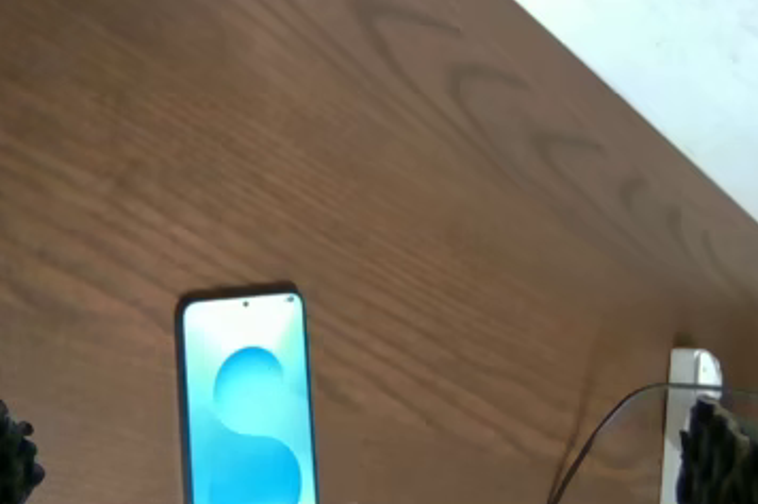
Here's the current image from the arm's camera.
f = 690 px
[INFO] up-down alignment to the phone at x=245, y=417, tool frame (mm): 186 down
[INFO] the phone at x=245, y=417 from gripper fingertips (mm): 282
